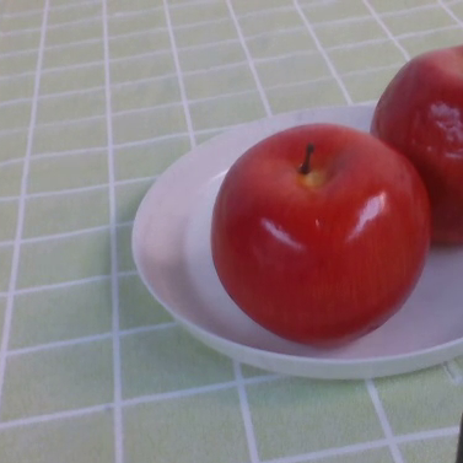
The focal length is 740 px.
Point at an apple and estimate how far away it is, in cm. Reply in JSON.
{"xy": [319, 238], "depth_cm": 24.3}
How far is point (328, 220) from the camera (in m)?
0.244
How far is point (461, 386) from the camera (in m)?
0.276
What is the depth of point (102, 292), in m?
0.339
